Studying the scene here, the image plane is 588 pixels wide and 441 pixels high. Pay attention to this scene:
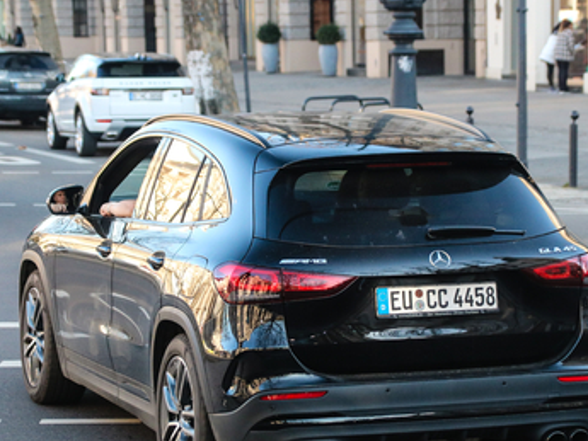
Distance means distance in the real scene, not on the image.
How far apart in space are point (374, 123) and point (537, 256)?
1051mm

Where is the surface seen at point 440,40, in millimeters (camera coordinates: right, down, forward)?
(4273, -5265, 45351)

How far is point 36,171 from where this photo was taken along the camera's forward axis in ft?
73.2

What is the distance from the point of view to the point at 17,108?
31.2m

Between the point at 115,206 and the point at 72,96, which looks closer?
the point at 115,206

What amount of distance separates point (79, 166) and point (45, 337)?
1540 cm

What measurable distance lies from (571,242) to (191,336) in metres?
1.51

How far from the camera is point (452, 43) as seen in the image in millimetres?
45473

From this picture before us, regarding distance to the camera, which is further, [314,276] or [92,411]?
[92,411]

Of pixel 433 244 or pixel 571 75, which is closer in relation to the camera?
pixel 433 244

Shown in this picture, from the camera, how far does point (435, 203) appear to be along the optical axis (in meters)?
5.86

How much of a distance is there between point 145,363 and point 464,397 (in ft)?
4.76

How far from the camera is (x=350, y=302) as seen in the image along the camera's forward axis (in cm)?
558

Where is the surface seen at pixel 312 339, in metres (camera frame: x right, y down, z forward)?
(0.07, 0.43, 5.57)

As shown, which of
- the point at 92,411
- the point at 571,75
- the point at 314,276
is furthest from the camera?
the point at 571,75

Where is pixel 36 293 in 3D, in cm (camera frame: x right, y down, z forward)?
(-135, 38, 812)

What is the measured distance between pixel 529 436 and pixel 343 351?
2.66ft

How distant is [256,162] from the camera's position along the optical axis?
5958 mm

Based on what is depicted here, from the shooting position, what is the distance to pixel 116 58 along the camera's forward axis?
25.2 meters

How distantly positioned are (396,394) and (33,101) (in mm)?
26409

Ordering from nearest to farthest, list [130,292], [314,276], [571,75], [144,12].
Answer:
[314,276] < [130,292] < [571,75] < [144,12]

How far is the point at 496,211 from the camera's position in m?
5.91

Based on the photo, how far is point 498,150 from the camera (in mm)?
6068
